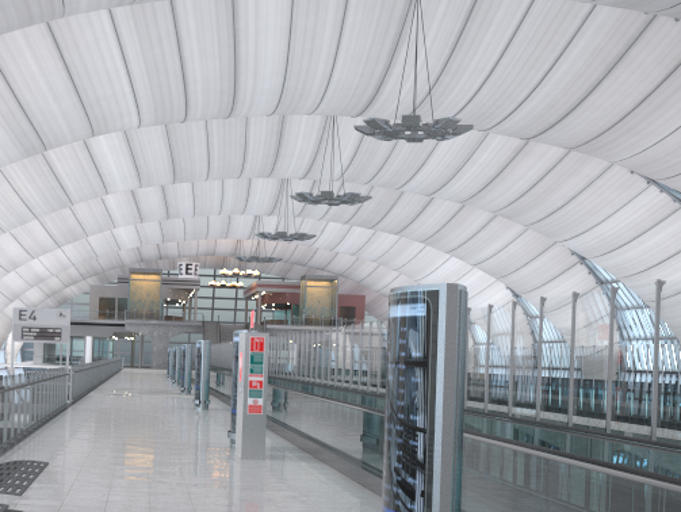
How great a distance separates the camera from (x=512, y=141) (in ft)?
209

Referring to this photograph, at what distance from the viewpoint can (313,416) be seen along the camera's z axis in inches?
744

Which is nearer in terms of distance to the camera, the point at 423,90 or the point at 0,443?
the point at 0,443

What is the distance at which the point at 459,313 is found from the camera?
656 cm

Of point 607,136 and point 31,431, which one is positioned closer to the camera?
point 31,431

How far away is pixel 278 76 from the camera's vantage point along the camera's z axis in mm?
46626

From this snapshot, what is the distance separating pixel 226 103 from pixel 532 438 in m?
37.7

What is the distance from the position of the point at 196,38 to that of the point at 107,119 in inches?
249

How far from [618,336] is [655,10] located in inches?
1079

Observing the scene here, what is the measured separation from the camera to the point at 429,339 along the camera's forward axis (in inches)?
259

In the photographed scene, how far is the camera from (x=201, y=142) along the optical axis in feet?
207

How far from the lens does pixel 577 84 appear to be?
155 feet

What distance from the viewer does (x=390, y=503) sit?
6.83m

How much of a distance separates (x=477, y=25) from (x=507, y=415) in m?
32.2

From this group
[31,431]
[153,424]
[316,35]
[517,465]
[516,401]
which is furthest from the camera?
[316,35]

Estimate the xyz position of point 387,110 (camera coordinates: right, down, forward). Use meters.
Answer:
(1.90, -6.01, 50.99)

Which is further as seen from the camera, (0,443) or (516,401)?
(0,443)

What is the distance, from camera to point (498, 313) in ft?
48.2

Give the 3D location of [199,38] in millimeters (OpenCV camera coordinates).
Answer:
(-5091, -7809, 43609)

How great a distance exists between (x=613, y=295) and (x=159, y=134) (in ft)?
172

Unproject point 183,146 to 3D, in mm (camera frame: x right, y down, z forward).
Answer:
(-8252, -5724, 63112)

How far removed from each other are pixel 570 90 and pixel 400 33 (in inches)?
292

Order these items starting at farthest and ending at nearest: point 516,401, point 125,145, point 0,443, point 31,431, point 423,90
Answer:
point 125,145
point 423,90
point 31,431
point 0,443
point 516,401
